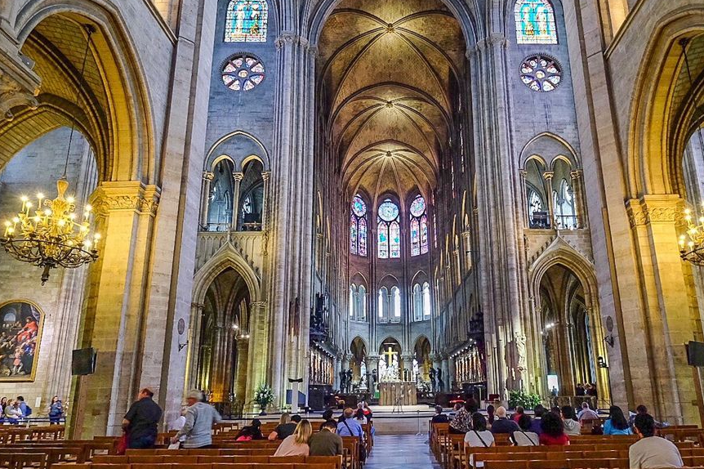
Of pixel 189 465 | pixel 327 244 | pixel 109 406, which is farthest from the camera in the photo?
pixel 327 244

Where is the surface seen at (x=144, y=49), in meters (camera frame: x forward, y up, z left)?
(9.62, 3.36, 3.76)

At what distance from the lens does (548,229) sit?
19893mm

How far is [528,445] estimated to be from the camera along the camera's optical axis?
5.40 metres

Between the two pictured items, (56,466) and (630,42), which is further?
(630,42)

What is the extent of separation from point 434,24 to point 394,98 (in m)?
7.38

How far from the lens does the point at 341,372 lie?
32720 millimetres

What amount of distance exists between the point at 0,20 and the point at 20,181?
16063 millimetres

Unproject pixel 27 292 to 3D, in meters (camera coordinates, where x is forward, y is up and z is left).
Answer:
(17.84, -2.04, 11.01)

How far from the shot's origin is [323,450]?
17.6 ft

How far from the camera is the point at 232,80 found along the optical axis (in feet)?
75.9

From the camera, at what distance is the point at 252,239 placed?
20.6 metres

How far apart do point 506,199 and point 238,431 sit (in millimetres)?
14535

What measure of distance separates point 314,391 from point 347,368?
16.7 m

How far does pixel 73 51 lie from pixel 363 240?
121 ft

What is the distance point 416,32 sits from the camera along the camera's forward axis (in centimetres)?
2900

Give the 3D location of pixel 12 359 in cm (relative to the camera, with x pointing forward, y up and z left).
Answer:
(1707, -413, 1106)

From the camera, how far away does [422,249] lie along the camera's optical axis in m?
44.1

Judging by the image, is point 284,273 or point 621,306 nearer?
point 621,306

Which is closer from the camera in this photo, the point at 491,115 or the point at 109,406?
the point at 109,406

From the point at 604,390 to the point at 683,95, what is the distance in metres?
13.9

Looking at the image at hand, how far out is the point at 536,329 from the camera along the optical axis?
18.3 meters

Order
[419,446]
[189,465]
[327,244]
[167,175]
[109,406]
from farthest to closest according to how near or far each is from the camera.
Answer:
[327,244]
[419,446]
[167,175]
[109,406]
[189,465]
